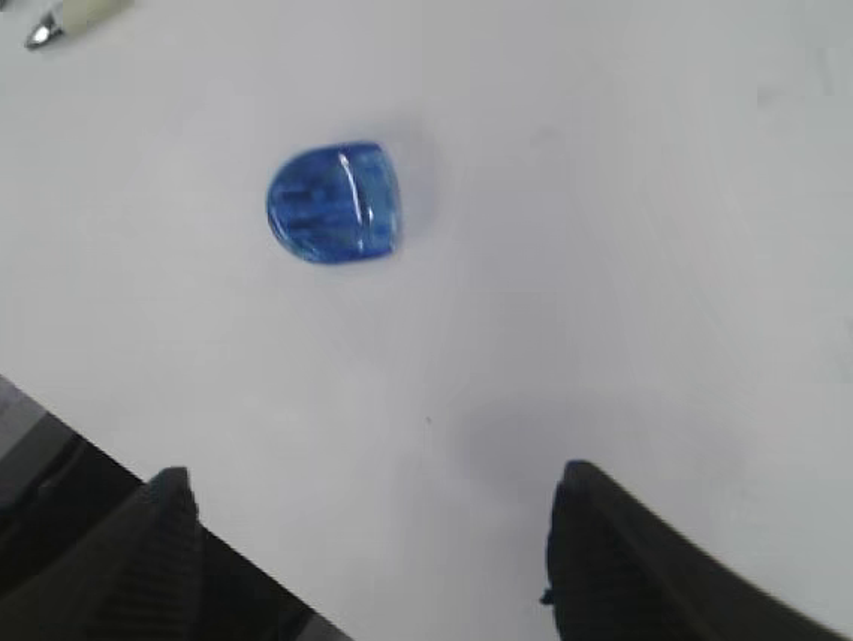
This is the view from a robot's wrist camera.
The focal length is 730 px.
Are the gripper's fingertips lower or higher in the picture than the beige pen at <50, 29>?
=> lower
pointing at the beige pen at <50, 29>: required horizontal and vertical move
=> 10.4 cm left and 6.3 cm up
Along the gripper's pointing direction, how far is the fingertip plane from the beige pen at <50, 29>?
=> 17.2 cm
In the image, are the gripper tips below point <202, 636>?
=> no
